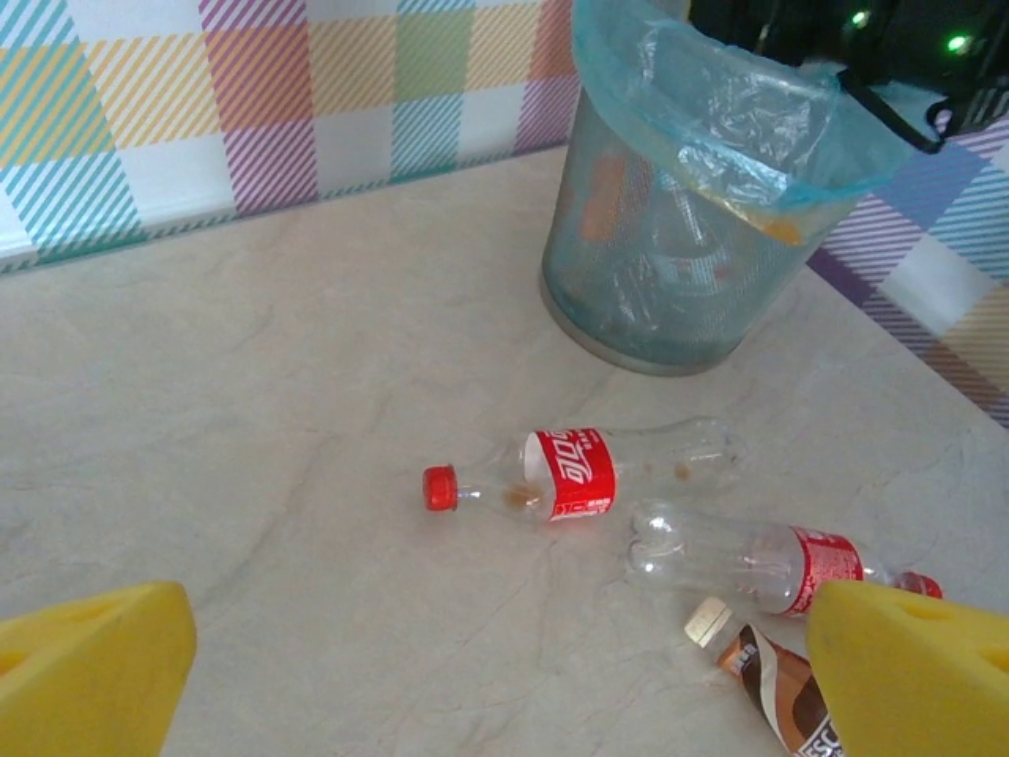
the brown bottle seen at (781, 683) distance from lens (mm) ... 373
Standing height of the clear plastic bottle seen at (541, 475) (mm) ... 60
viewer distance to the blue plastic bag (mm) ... 360
